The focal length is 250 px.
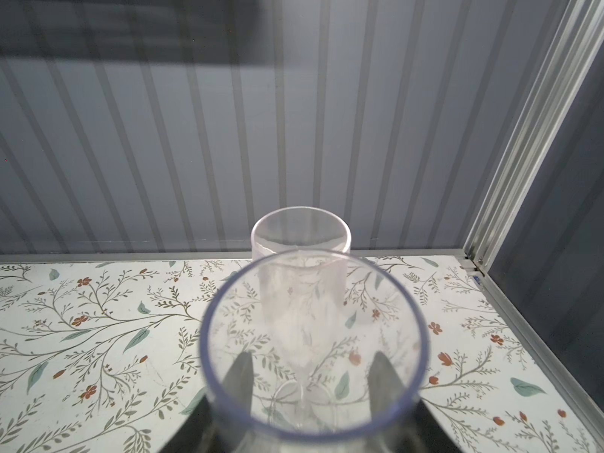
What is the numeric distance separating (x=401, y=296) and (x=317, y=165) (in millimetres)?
340

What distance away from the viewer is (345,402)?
8.7cm

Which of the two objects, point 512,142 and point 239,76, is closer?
point 239,76

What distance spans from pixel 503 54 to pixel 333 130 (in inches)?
9.41

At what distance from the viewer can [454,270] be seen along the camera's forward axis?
1.366ft

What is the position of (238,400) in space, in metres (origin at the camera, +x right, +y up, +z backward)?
(-0.018, -0.048, -0.077)

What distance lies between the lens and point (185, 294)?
1.246ft

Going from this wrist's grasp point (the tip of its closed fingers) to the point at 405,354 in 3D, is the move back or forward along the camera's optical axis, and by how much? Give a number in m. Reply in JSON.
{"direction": "back", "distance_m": 0.025}

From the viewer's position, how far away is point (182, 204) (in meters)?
0.433

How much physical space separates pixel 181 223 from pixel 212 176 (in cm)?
10.8

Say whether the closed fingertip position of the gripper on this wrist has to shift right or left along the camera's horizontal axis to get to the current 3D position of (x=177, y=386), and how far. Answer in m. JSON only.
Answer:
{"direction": "left", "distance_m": 0.135}

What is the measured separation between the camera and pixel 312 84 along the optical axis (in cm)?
33.8

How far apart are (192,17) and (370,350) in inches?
14.82

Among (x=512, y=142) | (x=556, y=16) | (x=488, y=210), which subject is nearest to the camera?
(x=556, y=16)

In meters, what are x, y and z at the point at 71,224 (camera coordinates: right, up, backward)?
(-0.394, 0.004, -0.450)

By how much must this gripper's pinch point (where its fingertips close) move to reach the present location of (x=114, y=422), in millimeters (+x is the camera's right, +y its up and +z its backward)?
(-182, -129, -160)

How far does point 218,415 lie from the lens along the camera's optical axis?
0.210 ft

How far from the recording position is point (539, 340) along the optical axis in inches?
14.20

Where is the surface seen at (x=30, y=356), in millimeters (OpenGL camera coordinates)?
(-312, -141, -308)

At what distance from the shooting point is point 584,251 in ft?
1.008

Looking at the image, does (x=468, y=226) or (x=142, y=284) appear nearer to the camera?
(x=142, y=284)

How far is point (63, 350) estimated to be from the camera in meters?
0.314

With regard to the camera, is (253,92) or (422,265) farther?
(422,265)

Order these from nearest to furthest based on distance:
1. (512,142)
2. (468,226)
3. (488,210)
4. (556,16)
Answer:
(556,16), (512,142), (488,210), (468,226)

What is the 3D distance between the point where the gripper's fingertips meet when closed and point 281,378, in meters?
0.012

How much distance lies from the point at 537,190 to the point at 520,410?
0.287m

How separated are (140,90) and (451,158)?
0.461 meters
